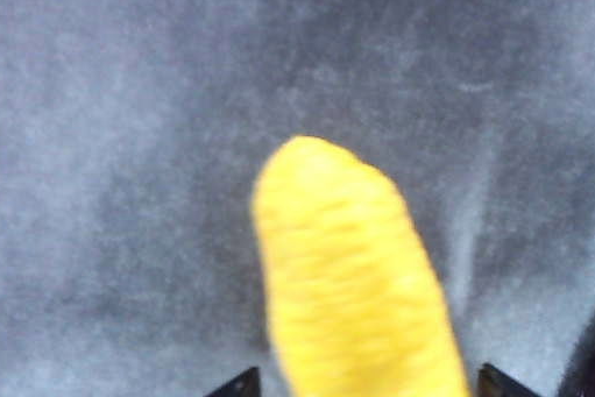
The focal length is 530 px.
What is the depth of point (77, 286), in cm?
14.0
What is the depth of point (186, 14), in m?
0.134
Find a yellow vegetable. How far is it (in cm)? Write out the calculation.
Location: (361, 369)
Opposite edges: (288, 382), (452, 332)
Size in the image = sqrt((452 - 288)^2 + (382 - 332)^2) = 171 px
Physical size: about 4.0 cm
Depth = focal length * physical size / size in the image = 530 * 4.0 / 171 = 12.4 cm
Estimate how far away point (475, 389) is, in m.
0.167
